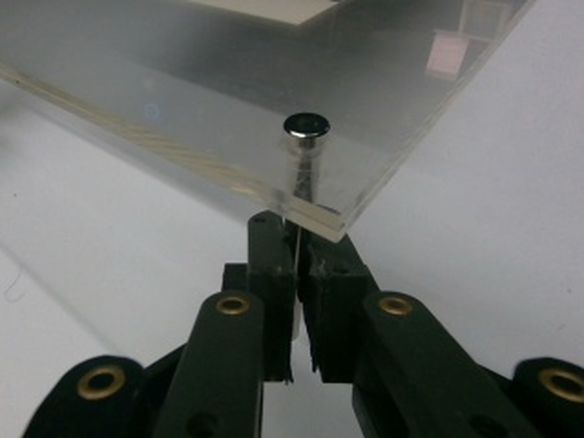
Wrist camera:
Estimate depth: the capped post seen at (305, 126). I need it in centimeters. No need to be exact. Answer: 9 centimeters
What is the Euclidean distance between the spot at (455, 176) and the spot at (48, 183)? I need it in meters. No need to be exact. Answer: 0.18 meters
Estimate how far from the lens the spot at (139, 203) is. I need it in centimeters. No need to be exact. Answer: 17 centimeters
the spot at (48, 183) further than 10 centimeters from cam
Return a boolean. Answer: true
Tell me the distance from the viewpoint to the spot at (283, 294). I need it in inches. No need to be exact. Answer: 3 inches
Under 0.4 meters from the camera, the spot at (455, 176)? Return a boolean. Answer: true
